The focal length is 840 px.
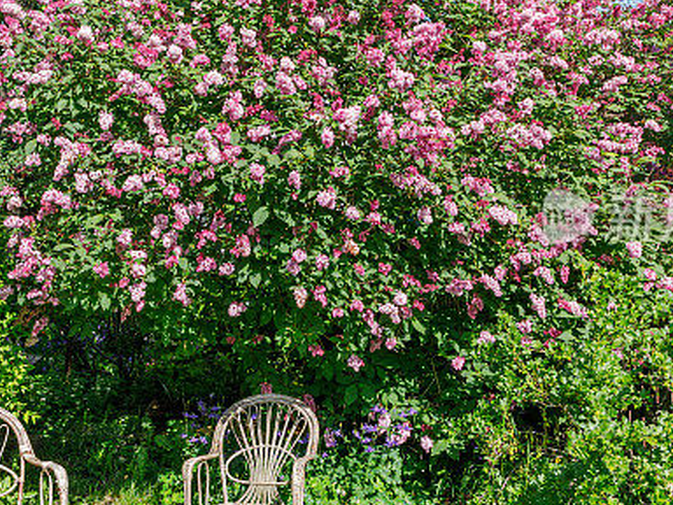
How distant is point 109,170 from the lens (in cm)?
472

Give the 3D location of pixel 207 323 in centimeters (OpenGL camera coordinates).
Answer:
(-86, -47, -547)

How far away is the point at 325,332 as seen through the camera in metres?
5.08

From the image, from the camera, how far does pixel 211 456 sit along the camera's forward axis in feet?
15.3

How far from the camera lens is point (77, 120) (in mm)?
4958

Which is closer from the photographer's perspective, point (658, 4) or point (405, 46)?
point (405, 46)

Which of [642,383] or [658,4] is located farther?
[658,4]

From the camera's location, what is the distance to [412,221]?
16.5 ft

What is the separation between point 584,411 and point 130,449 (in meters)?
3.51

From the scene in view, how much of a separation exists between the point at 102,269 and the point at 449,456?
8.11 ft

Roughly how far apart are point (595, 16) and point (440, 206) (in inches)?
102

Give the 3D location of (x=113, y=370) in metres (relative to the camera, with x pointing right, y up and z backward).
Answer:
(-2.03, -1.07, -7.43)

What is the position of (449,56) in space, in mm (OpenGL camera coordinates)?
(703, 1244, -5392)

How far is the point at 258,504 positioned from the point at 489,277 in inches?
72.5

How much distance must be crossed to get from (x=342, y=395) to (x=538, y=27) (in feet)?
8.51

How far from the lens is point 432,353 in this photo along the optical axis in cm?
554

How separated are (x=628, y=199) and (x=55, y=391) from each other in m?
4.76

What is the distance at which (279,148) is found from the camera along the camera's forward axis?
4.52 meters

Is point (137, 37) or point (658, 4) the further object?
point (658, 4)

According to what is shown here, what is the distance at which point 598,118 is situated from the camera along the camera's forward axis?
580cm

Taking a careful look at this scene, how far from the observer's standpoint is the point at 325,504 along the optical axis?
4.87 meters
